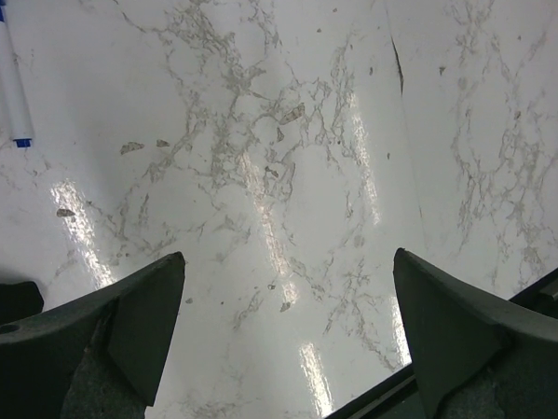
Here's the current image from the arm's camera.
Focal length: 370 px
range delta the spot at [302, 257] minus the spot at [423, 395] (centimeters)	21.1
farther of the spot at [90, 42] and the spot at [238, 386]	spot at [238, 386]
depth reading for the spot at [34, 74] (centimeters)	23.0
the spot at [115, 178] distance from lens (centimeters)	25.8
